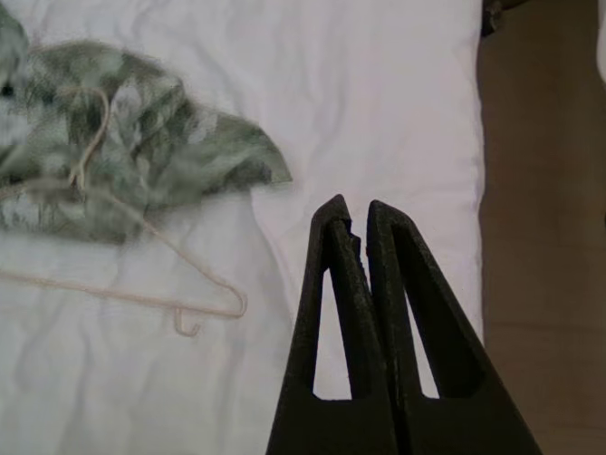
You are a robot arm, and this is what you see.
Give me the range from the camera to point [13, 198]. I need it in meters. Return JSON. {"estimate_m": 0.612}
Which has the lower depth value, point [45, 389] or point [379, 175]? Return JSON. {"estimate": "point [45, 389]"}
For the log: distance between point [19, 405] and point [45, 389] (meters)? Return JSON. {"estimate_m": 0.026}
